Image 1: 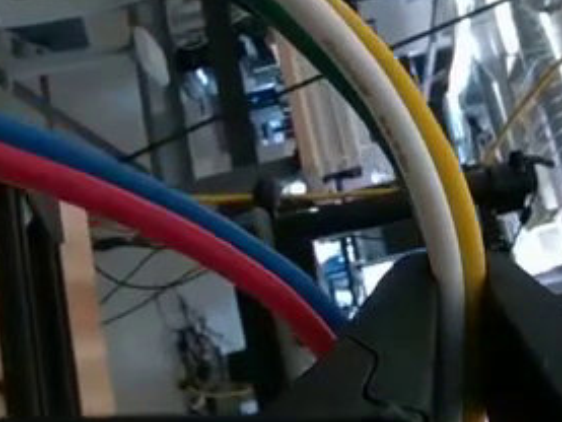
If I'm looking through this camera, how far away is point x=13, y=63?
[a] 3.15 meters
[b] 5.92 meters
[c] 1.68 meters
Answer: c
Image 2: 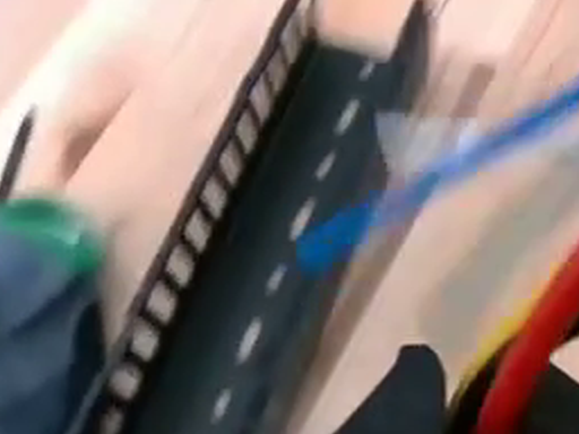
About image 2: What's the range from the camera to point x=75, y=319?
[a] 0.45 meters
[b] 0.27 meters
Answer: b
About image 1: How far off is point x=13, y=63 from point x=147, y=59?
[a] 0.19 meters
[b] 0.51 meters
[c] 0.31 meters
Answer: c
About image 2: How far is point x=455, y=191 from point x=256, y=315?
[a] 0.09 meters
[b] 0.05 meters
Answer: a
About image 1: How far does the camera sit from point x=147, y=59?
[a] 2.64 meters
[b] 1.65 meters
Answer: b
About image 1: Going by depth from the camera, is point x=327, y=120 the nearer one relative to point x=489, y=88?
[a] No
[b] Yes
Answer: b
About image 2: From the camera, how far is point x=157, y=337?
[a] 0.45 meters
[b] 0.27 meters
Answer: b
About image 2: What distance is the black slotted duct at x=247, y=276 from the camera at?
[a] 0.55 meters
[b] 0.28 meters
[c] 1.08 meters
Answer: b
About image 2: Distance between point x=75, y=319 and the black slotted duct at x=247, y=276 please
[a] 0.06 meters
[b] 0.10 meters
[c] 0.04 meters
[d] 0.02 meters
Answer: a
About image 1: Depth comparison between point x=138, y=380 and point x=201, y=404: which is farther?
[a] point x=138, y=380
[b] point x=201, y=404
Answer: b
